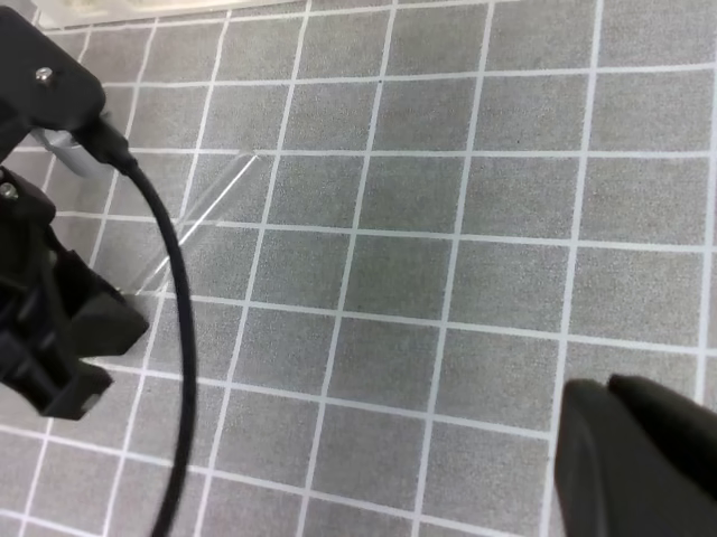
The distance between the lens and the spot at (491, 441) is 264mm.
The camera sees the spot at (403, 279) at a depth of 294mm.
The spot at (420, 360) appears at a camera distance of 282mm.
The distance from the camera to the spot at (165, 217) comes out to 340mm.
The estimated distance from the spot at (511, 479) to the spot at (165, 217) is 203mm.
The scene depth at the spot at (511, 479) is 258mm.
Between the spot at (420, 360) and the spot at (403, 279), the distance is 37mm.
